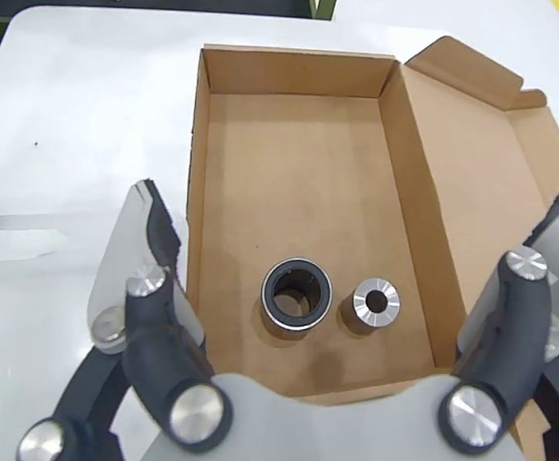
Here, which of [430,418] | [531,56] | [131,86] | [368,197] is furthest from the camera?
[531,56]

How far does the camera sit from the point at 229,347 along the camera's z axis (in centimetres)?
33.5

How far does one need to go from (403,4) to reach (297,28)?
1259 millimetres

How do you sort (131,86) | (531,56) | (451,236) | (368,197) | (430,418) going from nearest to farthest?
1. (430,418)
2. (451,236)
3. (368,197)
4. (131,86)
5. (531,56)

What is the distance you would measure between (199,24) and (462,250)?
417mm

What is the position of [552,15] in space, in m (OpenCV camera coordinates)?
(1.395, -1.100, 1.519)

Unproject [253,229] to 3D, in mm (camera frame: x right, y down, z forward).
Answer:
(-26, -1, 370)

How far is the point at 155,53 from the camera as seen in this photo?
44.2 cm

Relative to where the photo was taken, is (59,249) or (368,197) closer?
(59,249)

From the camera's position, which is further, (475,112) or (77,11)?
(77,11)

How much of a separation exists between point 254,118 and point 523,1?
1.99m

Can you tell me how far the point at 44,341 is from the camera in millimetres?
336

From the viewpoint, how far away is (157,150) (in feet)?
1.31

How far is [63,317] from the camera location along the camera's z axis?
0.34 metres

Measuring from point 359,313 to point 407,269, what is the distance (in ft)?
0.31

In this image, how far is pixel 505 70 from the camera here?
1.289 ft

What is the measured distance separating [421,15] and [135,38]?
138.1 centimetres

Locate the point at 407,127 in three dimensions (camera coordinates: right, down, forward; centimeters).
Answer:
(13.0, -10.6, 36.7)

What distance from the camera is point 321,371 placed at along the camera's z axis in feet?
1.09

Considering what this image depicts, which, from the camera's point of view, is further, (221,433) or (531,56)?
(531,56)

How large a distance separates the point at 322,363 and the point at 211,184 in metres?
0.20

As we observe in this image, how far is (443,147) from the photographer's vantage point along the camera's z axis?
1.148 ft

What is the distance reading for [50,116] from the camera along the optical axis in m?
0.41
